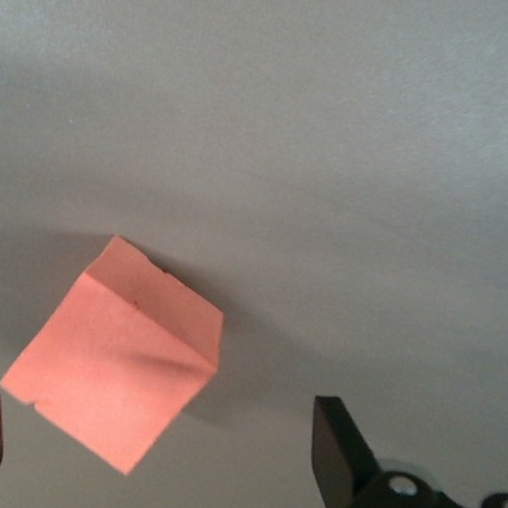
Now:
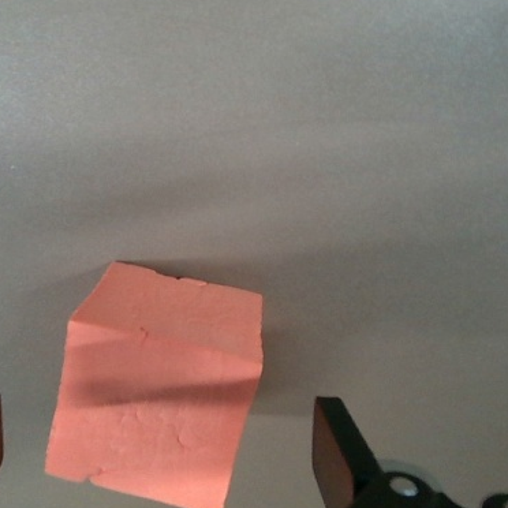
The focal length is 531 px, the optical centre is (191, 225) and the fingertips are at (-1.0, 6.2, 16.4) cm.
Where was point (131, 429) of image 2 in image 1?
[89, 378]
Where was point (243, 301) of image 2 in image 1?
[210, 312]
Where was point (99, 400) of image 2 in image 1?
[74, 344]
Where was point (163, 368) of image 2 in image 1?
[138, 339]
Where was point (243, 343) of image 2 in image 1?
[206, 346]
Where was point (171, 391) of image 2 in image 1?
[136, 360]
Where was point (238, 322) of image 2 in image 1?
[204, 328]
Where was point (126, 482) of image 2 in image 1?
[63, 418]
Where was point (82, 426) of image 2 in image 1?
[50, 360]
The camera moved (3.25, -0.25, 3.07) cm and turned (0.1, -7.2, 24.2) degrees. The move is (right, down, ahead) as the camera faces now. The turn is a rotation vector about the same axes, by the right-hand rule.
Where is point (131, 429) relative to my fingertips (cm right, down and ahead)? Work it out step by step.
In image 1: (89, 378)
Lens distortion: small
Without the rotation = (89, 378) rotated by (-0.1, 7.2, -24.2) degrees = (226, 392)
Disparity in x = 226 − 131 = 95 px
Pixels from centre = 226 − 191 = 35 px
Depth = (focal length × move right − pixels from centre × move ahead) ÷ disparity = (531 × 3.25 − 35 × 3.07) ÷ 95 = (1725.75 − 107.45) ÷ 95 = 1618.3 ÷ 95 = 17.0 cm
Right of the camera = (x − centre x) × depth ÷ focal length = (131 − 191) × 17.0 ÷ 531 = -1.9 cm
Down from the camera = (y − centre y) × depth ÷ focal length = (429 − 225) × 17.0 ÷ 531 = 6.5 cm
Offset = (right, down, depth) − fingertips = (-1.9, 6.5, 17.0) − (-1.0, 6.2, 16.4) = (-0.9, 0.3, 0.6) cm
Is that point where the fingertips would close? maybe
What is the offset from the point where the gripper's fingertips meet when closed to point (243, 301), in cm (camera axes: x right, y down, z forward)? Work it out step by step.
In image 1: (210, 312)
Lens distortion: small
Without the rotation = (210, 312) rotated by (-0.1, 7.2, -24.2) degrees = (311, 285)
Disparity in x = 311 − 243 = 68 px
Pixels from centre = 311 − 191 = 120 px
Depth = (focal length × move right − pixels from centre × move ahead) ÷ disparity = (531 × 3.25 − 120 × 3.07) ÷ 68 = (1725.75 − 368.4) ÷ 68 = 1357.35 ÷ 68 = 20.0 cm
Right of the camera = (x − centre x) × depth ÷ focal length = (243 − 191) × 20.0 ÷ 531 = 2.0 cm
Down from the camera = (y − centre y) × depth ÷ focal length = (301 − 225) × 20.0 ÷ 531 = 2.9 cm
Offset = (right, down, depth) − fingertips = (2.0, 2.9, 20.0) − (-1.0, 6.2, 16.4) = (3.0, -3.3, 3.6) cm
Is that point where the fingertips would close? no
